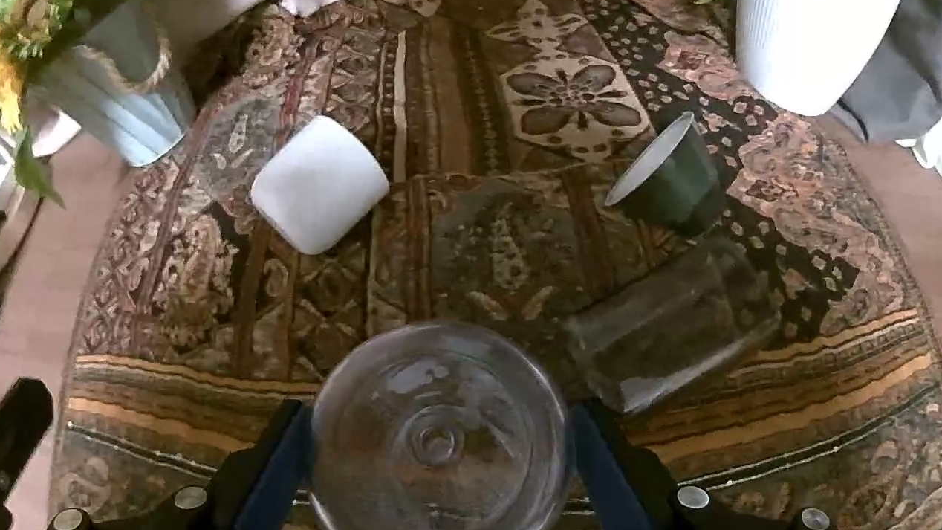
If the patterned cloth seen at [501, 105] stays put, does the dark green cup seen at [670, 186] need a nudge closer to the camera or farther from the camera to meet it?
Farther
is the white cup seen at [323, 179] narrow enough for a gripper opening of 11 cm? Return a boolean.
True
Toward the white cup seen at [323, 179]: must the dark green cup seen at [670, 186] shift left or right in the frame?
Left
